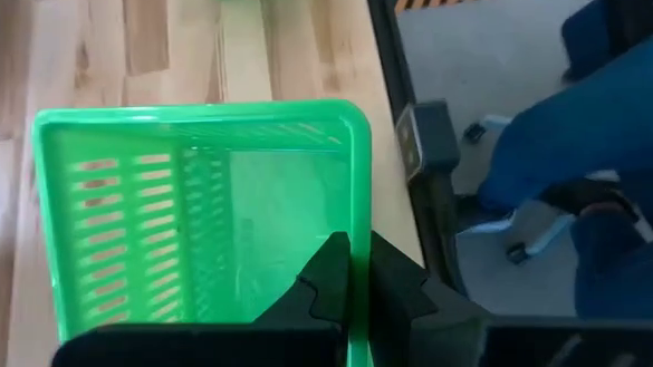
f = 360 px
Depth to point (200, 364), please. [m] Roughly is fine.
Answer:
about 0.03 metres
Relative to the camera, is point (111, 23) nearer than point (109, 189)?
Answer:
no
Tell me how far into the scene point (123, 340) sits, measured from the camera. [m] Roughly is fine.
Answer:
about 0.03 metres
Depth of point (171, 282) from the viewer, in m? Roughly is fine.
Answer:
about 0.17 metres
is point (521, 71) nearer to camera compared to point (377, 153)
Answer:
no
